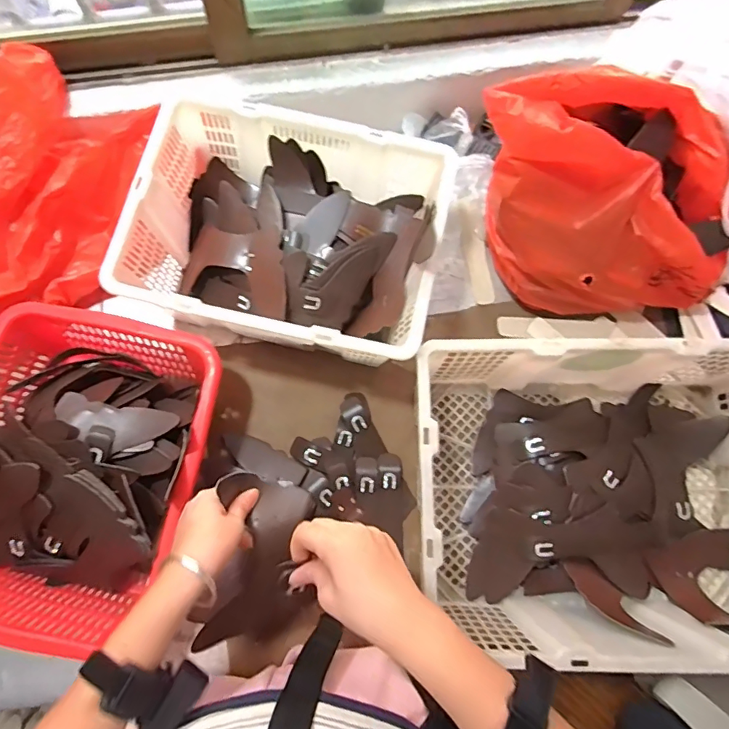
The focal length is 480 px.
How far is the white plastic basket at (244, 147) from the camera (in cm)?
65.7
